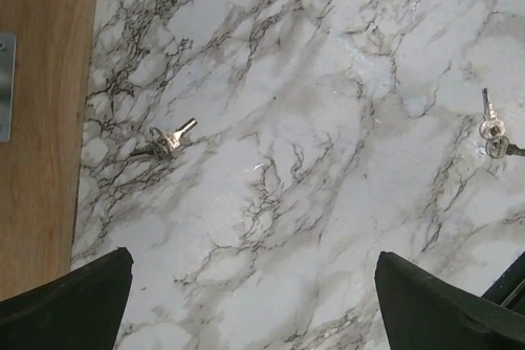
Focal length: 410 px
My fingers vs the wooden board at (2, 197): how far apart, left to right? [metres] Left 0.250 m.
Estimate the straight-line distance from the gripper tips to the key at (499, 147). [metres] Approx. 0.301 m.
Estimate how much forward motion is left before the fingertips come level with the wooden board. [metres] Approx. 0.179 m.
